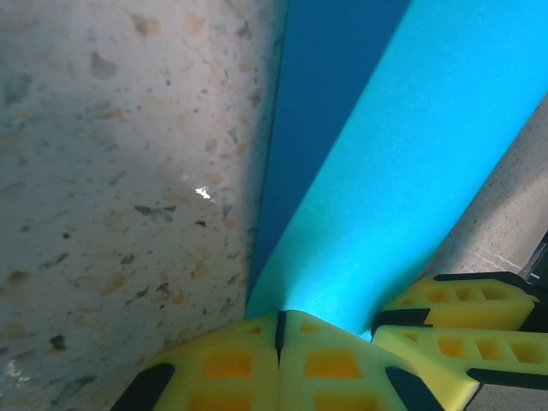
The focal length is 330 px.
(1) Gripper needs to go left or right to reach the paper located at (403,171)?
Solution: Right
(2) The paper located at (403,171): how far in front of the fingers, along the direction the hand points?
Solution: Around 2.5 centimetres
(3) What vertical offset, in the gripper frame, lies between the paper located at (403,171) and the gripper's approach axis?
Solution: Up: 3.7 centimetres
